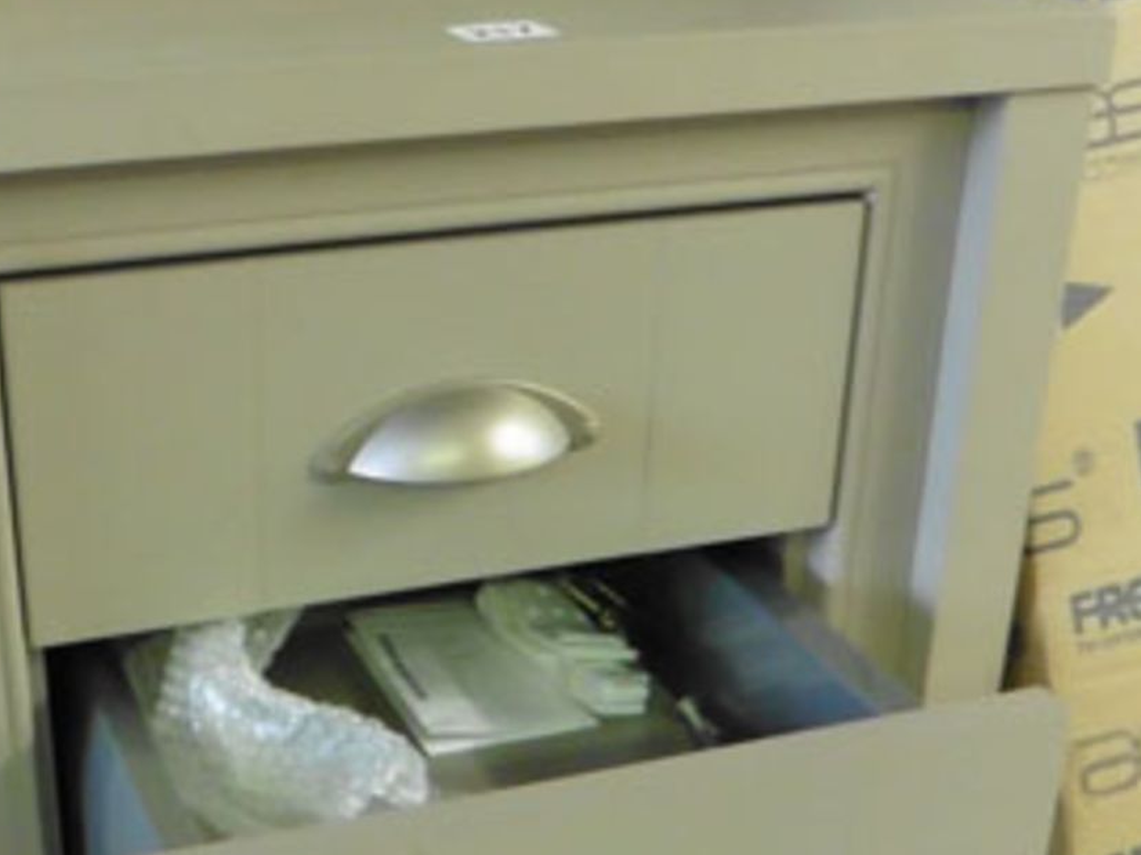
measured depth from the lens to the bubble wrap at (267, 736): 94 centimeters.
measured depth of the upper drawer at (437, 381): 91 centimeters.
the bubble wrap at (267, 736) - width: 8 centimeters.
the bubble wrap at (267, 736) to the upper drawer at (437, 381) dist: 14 centimeters.
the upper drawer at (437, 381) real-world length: 30 centimeters.
